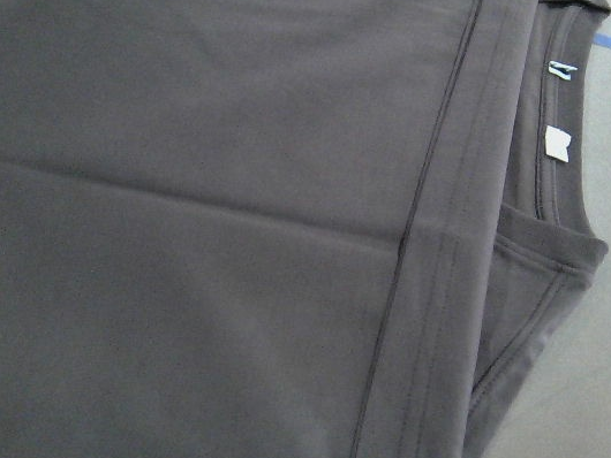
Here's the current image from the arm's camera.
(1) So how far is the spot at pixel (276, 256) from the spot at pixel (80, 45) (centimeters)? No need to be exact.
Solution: 15cm
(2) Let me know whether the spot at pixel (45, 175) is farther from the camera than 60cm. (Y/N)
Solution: N
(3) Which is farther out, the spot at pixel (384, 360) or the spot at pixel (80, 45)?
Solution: the spot at pixel (80, 45)
